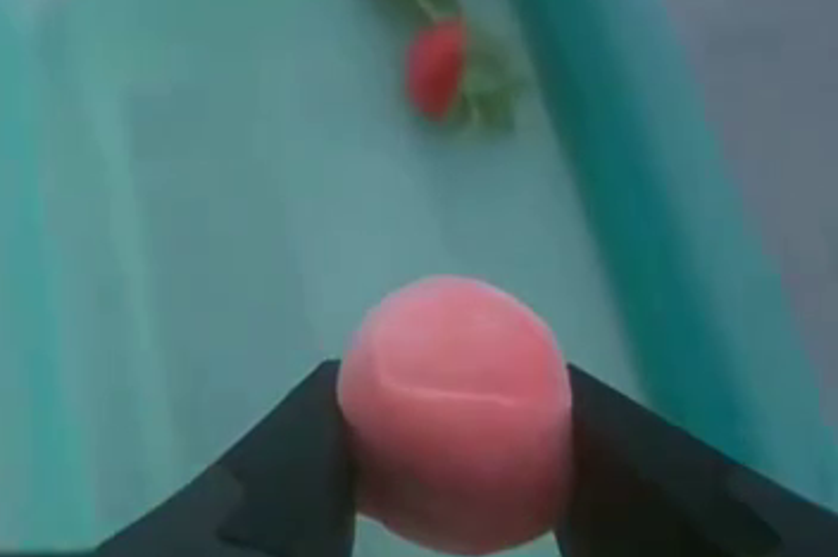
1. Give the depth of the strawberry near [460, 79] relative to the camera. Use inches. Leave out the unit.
9.6
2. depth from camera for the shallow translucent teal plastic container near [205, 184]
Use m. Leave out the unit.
0.243
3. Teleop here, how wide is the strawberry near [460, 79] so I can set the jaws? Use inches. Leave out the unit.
1.3
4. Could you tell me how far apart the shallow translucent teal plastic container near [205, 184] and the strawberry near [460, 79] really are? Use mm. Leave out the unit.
87
